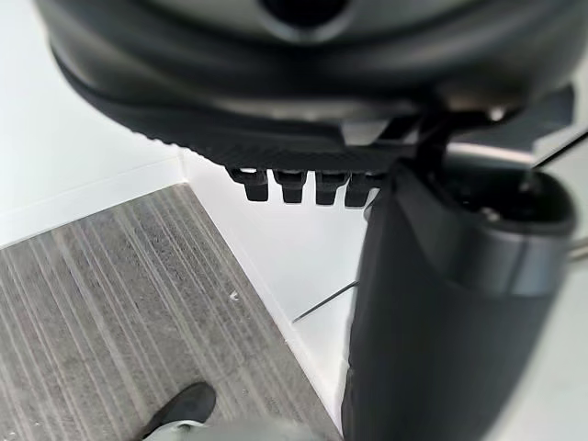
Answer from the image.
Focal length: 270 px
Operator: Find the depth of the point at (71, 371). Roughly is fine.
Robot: 483mm
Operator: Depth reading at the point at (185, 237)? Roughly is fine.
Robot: 620mm
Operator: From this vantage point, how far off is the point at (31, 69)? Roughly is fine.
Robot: 316mm
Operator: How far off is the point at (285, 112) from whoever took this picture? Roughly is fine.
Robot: 44mm
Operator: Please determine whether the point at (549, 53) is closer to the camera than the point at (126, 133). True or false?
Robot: True
